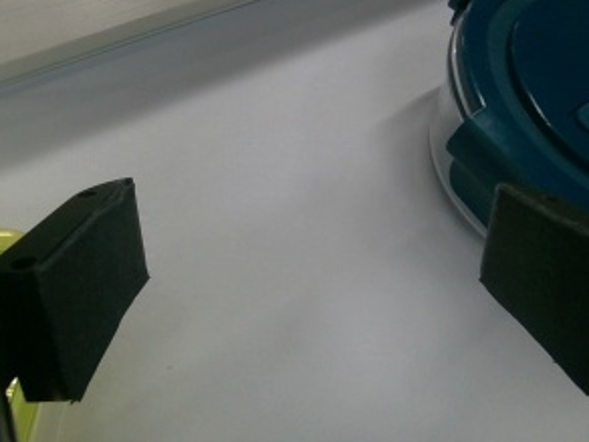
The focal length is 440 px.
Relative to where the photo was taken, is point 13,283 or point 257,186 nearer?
point 13,283

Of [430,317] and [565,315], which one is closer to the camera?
[565,315]

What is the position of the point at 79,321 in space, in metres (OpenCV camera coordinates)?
(-0.038, 0.018, 0.077)

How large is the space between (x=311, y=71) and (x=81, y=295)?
0.196 m

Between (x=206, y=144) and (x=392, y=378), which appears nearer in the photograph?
(x=392, y=378)

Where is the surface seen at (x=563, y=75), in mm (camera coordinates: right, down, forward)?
(102, -55, 166)

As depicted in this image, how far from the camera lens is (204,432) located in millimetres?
158

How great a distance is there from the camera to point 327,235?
0.200 m

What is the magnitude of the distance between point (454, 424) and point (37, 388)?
15.6 cm

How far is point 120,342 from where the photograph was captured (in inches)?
6.54

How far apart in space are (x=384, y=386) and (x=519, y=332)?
0.069 m

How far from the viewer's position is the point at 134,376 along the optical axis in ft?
0.532

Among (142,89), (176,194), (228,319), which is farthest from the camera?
(142,89)

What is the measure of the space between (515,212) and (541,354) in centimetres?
12.9

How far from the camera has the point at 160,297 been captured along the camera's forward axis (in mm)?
176

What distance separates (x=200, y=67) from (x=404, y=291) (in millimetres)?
154

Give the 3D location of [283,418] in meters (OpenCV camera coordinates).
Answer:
(-0.004, 0.074, 0.164)

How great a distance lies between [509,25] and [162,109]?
15.9 cm

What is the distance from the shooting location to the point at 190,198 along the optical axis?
0.647 feet

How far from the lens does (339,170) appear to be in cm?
21.7

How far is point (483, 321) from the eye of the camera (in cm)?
19.5

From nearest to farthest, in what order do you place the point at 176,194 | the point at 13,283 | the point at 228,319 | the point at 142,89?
the point at 13,283 < the point at 228,319 < the point at 176,194 < the point at 142,89

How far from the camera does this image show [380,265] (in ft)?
0.652
